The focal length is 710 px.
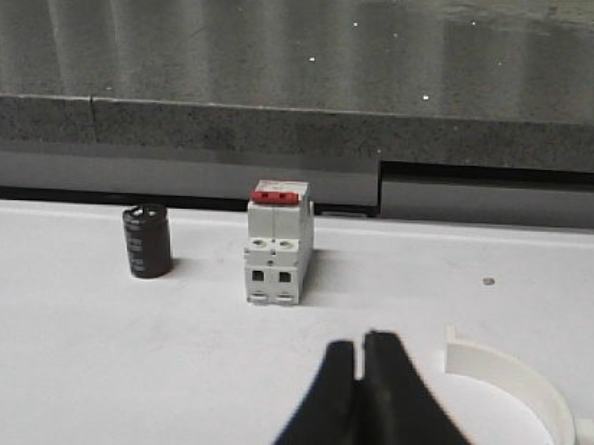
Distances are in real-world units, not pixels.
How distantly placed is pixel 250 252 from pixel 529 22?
592 mm

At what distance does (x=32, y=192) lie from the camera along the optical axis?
0.638 metres

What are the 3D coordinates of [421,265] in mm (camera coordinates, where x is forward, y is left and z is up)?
(526, -93, -32)

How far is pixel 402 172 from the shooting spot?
58.9 centimetres

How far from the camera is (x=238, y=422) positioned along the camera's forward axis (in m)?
0.386

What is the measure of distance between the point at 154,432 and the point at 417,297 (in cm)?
19.7

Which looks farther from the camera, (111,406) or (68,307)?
(68,307)

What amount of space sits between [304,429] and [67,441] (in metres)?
0.328

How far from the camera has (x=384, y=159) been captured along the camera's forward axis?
1.832 feet

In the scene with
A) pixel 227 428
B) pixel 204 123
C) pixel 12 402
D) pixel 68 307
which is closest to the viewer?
pixel 227 428

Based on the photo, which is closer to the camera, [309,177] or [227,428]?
[227,428]

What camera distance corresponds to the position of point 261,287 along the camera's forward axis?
18.86 inches

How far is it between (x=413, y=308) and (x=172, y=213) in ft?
0.783

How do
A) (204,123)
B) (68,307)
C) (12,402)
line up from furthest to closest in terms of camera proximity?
(204,123)
(68,307)
(12,402)

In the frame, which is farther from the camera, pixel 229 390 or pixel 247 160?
pixel 247 160

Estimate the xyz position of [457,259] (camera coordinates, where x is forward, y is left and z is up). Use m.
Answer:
(0.533, -0.122, -0.029)

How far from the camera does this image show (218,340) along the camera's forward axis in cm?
45.1

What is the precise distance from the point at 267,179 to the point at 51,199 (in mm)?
193

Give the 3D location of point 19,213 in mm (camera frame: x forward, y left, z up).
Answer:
(619, 230, 8)

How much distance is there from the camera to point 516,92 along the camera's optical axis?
59.3 cm

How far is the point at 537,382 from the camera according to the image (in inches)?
15.00

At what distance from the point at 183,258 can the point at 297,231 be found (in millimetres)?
113

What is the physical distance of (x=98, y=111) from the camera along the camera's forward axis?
0.574 meters
